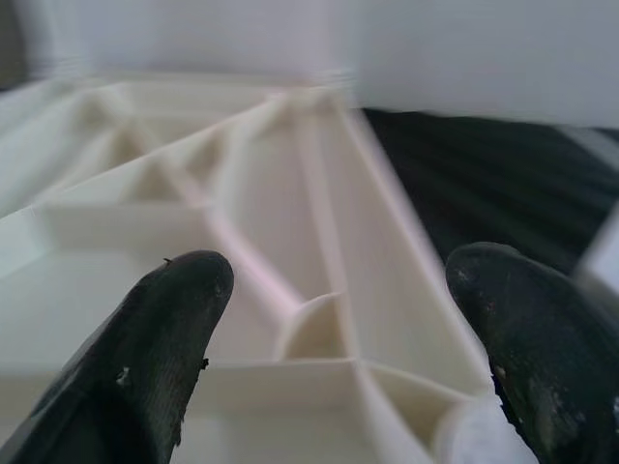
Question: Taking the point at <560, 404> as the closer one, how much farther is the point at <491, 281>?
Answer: 0.8 in

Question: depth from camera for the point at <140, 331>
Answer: 2.5 in

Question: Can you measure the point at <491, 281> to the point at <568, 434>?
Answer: 1.2 in

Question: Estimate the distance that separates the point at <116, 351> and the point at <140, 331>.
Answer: 0.2 in

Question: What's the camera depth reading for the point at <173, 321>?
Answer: 2.8 in

